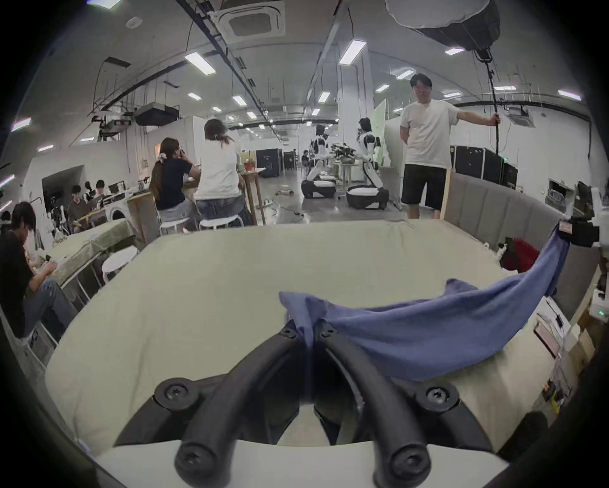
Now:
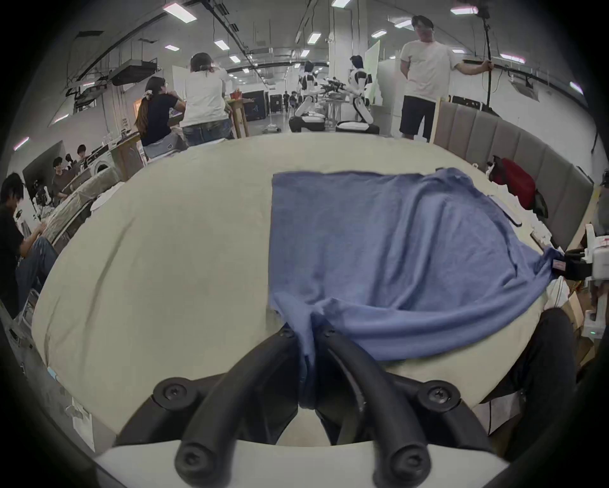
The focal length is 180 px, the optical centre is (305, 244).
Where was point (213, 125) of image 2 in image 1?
[226, 202]
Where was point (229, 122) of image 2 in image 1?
[242, 198]
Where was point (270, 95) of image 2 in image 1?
[284, 152]
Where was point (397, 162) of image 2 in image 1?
[407, 277]
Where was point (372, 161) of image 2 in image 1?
[382, 282]
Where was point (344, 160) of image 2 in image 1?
[354, 285]
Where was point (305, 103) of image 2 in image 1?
[317, 167]
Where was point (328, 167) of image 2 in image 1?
[337, 302]
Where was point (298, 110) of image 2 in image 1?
[310, 174]
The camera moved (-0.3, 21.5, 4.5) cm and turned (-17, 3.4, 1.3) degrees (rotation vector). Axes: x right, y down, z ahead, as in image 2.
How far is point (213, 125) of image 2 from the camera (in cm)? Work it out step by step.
In image 1: (226, 202)
Lens distortion: too large to triangulate
Estimated depth ≈ 100.1 cm
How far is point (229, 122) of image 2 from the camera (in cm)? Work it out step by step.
In image 1: (242, 198)
Lens distortion: too large to triangulate
Estimated depth ≈ 111.7 cm
